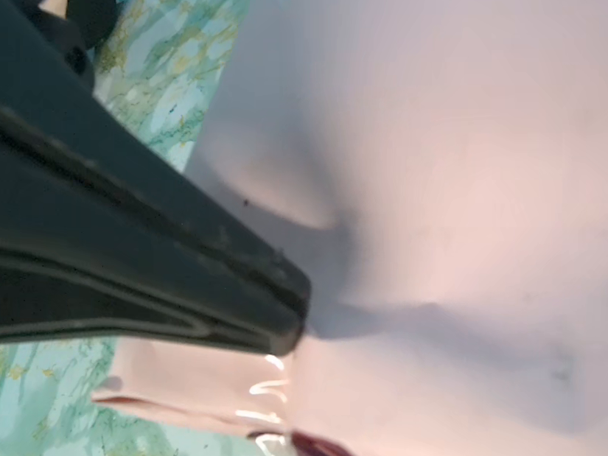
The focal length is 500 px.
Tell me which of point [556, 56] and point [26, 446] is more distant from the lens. point [26, 446]
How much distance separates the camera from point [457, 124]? 75 millimetres
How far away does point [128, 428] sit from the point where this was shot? 243 millimetres
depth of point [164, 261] 72 millimetres
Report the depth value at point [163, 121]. 361 millimetres
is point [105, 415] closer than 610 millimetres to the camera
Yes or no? yes
